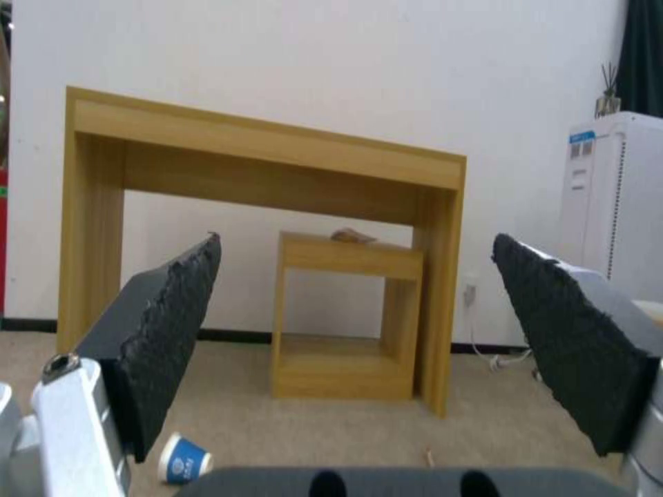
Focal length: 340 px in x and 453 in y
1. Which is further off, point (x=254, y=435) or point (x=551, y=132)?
point (x=551, y=132)
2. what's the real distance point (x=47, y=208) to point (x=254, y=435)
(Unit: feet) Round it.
4
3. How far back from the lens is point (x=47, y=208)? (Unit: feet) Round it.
5
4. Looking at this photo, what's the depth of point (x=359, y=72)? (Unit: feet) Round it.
6
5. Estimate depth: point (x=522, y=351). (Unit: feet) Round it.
7
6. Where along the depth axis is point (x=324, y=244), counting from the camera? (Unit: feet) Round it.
4
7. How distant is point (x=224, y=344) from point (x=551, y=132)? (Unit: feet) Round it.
7
